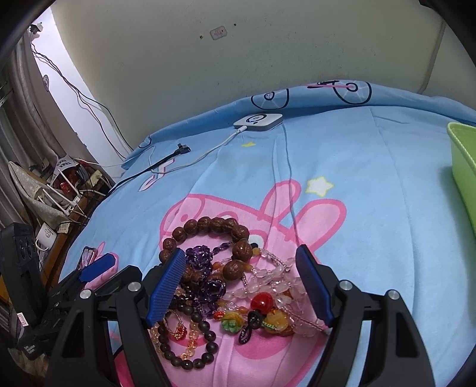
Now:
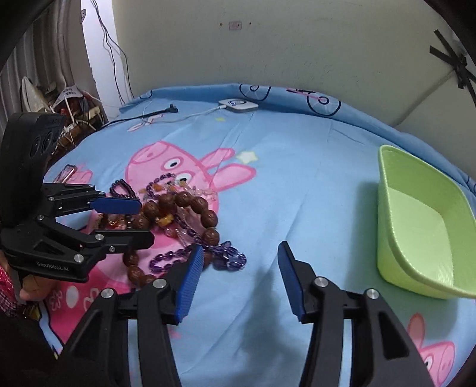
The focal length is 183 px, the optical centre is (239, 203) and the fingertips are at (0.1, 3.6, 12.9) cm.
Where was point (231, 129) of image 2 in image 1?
[272, 153]
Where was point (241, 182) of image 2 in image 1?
[337, 227]
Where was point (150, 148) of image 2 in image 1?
[179, 207]
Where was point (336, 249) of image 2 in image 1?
[456, 268]
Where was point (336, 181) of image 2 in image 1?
[421, 181]
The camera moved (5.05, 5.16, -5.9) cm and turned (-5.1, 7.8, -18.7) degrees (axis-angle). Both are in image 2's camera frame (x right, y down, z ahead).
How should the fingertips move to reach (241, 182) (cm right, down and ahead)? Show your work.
Same point in image 1: (337, 227)
Lens distortion: too large to triangulate
Estimated depth ≈ 20.5 cm
Right of the camera = (x - centre x) × depth / focal length = (241 - 239) × 20.5 / 183 = 0.2 cm
Down from the camera = (y - centre y) × depth / focal length = (182 - 203) × 20.5 / 183 = -2.4 cm
From the fingertips = (right, down, depth) - fingertips = (0.2, -2.4, 20.5) - (0.1, 3.6, 12.9) = (0.1, -6.0, 7.6) cm
Between the fingers? no
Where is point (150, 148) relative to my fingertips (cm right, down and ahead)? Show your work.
Same point in image 1: (179, 207)
Lens distortion: too large to triangulate
Estimated depth ≈ 28.6 cm
Right of the camera ≈ -15.7 cm
Down from the camera ≈ -9.8 cm
From the fingertips = (right, down, depth) - fingertips = (-15.7, -9.8, 28.6) - (0.1, 3.6, 12.9) = (-15.8, -13.4, 15.7) cm
Between the fingers? no
